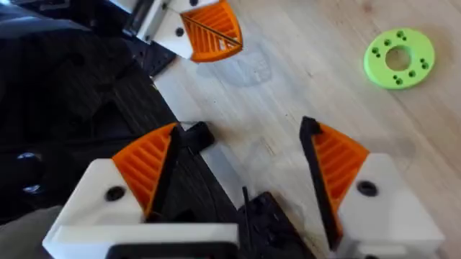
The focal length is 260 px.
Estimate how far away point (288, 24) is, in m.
0.466
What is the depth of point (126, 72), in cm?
156.4
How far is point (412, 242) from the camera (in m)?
0.091
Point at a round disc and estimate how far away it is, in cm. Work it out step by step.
Location: (405, 39)
Edges: (399, 29), (399, 88)
Apparent size = 88 - 29 = 59 px
True size ≈ 9.0 cm
Depth = focal length · true size / apparent size = 260 · 9.0 / 59 = 39.7 cm
